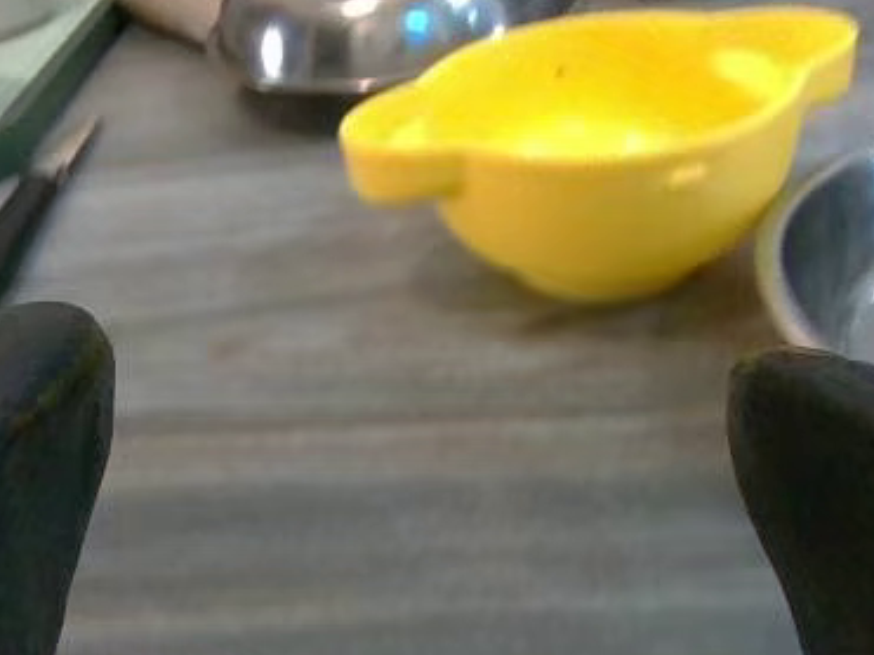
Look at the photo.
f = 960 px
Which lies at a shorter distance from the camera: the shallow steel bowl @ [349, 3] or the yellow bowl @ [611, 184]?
the yellow bowl

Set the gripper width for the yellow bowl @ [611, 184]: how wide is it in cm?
about 11.1 centimetres

